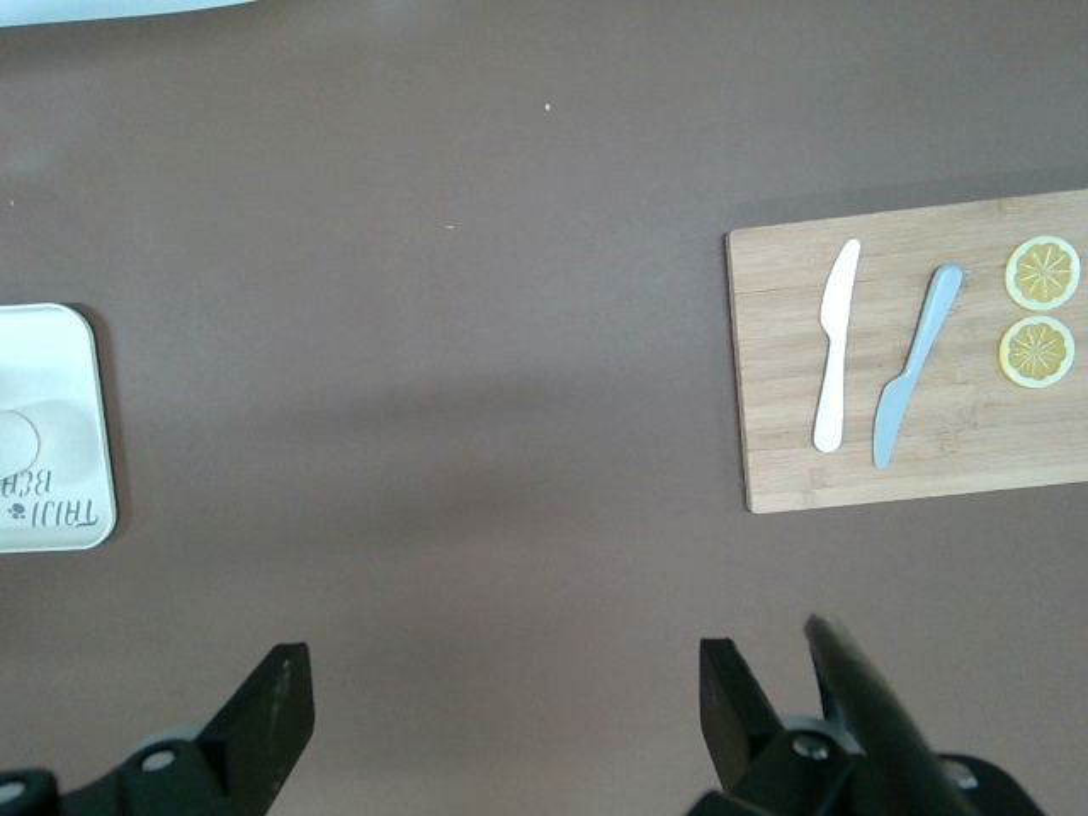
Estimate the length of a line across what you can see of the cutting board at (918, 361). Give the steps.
Actual span ≈ 23.6 cm
Opposite edges: (905, 212), (931, 494)
Apparent span = √((931 − 905)² + (494 − 212)²) = 283 px
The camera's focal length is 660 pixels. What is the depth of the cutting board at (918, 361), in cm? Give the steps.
Depth = focal length × actual span ÷ apparent span = 660 × 23.6 ÷ 283 = 55.0 cm
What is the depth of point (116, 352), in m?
0.58
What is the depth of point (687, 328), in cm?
55.7
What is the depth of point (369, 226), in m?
0.56
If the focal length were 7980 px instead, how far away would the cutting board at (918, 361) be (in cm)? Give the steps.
Depth = focal length × actual span ÷ apparent span = 7980 × 23.6 ÷ 283 = 665.5 cm
